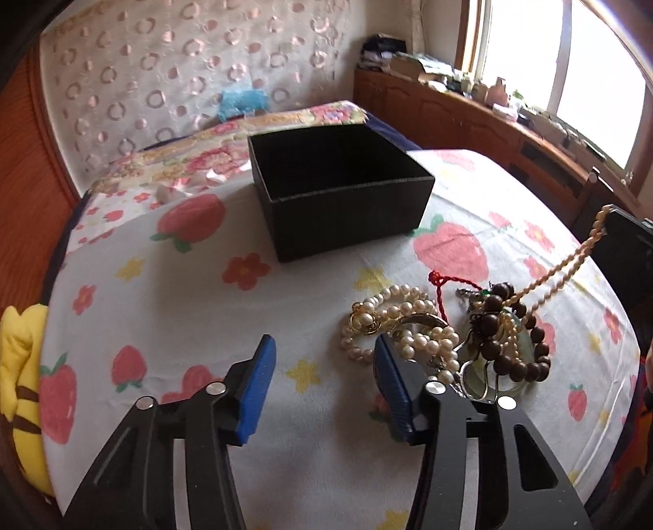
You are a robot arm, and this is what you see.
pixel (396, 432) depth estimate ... 0.114m
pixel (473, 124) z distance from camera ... 1.003m
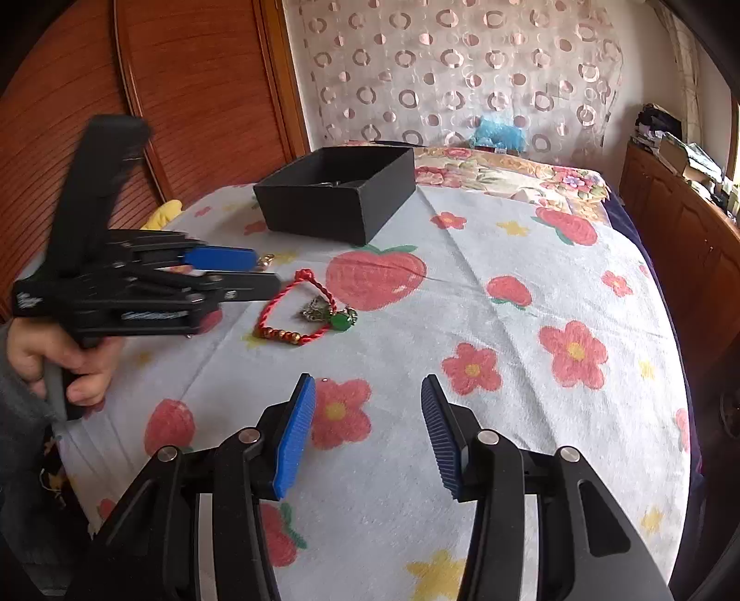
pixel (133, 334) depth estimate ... 0.096m
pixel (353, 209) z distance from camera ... 0.218m
